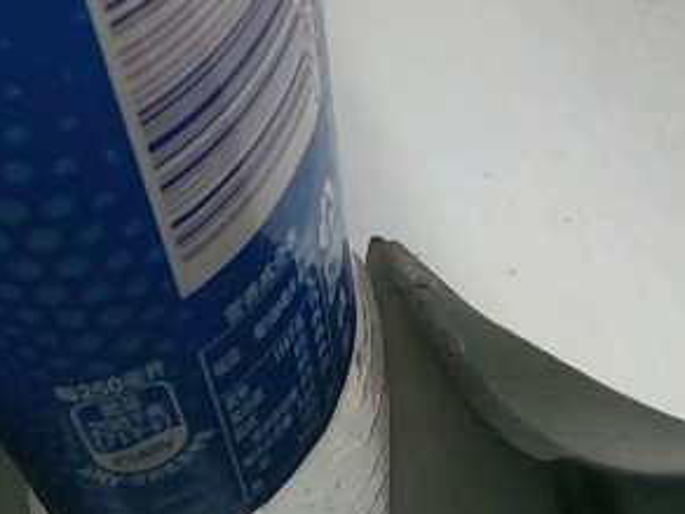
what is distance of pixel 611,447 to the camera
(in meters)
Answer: approximately 0.077 m
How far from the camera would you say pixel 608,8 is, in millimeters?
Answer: approximately 287 mm
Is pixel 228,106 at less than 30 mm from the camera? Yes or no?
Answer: no
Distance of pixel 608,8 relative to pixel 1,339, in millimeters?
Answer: approximately 251 mm
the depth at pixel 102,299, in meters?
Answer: approximately 0.075 m
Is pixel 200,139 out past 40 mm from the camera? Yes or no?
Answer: yes
